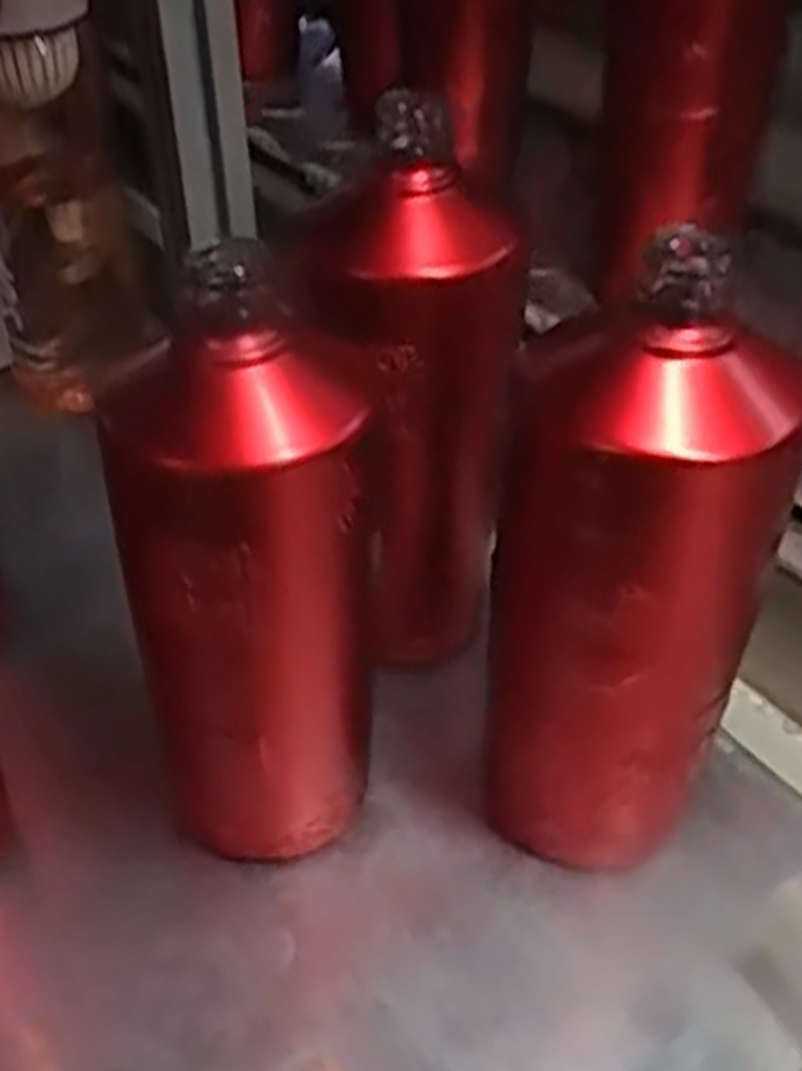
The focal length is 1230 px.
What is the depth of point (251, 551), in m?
0.37
